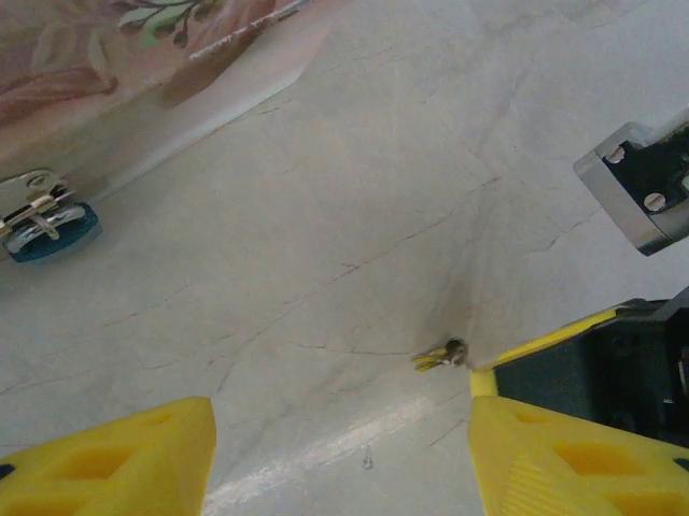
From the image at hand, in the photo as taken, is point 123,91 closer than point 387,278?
Yes

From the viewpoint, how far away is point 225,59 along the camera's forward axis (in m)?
0.10

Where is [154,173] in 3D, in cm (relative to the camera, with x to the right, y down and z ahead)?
(-7.3, -3.4, 16.7)

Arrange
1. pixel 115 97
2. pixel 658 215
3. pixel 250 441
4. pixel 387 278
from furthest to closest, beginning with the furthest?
pixel 387 278
pixel 250 441
pixel 658 215
pixel 115 97

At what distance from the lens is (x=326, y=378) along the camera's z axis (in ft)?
0.63

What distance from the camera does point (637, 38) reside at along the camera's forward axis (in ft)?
0.90

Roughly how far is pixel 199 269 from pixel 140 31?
101 millimetres

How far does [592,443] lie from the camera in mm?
71

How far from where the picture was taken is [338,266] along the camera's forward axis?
196 mm

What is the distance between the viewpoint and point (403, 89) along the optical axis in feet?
0.69

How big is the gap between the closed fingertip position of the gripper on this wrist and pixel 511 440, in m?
0.04

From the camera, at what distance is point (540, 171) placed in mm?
243

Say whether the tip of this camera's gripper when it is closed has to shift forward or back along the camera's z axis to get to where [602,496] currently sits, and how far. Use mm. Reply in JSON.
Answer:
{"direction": "back", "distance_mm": 35}

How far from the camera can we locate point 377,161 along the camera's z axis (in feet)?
0.67

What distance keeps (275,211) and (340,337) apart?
6.5 cm

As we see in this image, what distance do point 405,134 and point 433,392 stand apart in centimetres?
13.1

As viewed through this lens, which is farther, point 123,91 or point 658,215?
point 658,215

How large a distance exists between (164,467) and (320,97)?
0.17m

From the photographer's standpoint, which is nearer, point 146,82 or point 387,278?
point 146,82

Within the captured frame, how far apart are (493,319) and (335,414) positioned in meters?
0.10

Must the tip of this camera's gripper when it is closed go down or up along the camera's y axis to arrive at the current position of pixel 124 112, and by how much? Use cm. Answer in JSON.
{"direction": "up", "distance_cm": 6.7}

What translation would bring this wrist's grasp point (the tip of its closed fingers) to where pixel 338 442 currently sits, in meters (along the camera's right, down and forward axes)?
(-0.001, 0.049, 0.102)

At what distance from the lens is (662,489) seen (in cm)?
5.8

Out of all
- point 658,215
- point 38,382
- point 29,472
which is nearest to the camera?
point 29,472

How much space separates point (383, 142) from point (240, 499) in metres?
0.17

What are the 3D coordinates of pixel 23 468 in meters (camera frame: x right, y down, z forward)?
(-0.048, 0.032, 0.064)

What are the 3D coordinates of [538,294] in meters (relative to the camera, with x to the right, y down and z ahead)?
(0.115, 0.020, 0.241)
